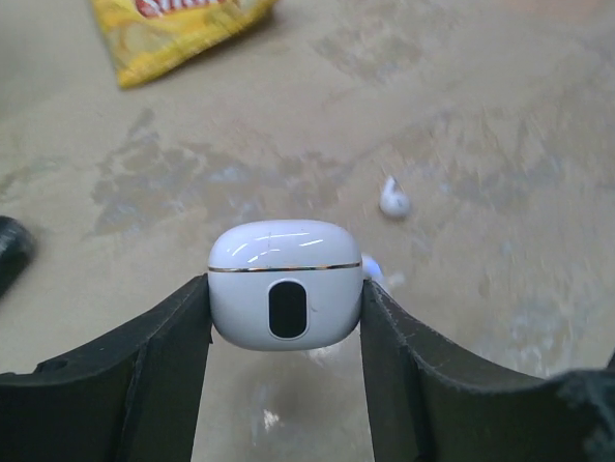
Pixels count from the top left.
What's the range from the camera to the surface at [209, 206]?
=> 260 mm.
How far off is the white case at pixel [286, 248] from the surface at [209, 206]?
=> 142 mm.
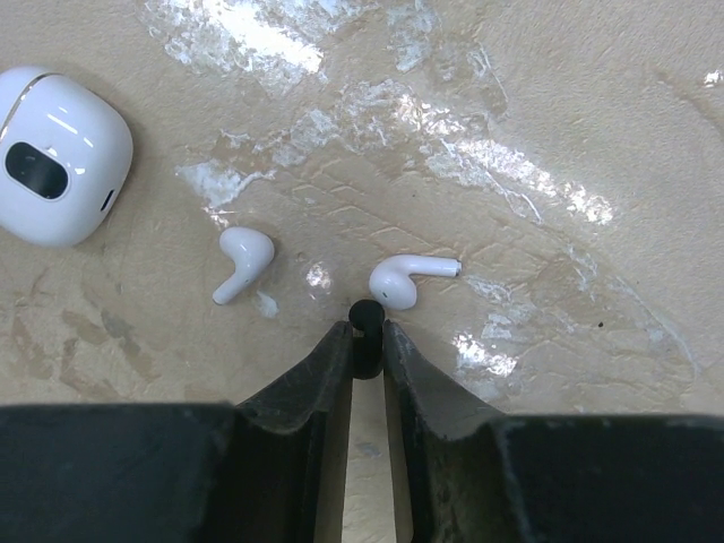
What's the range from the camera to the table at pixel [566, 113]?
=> 145 mm.
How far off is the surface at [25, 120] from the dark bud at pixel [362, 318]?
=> 119 mm.
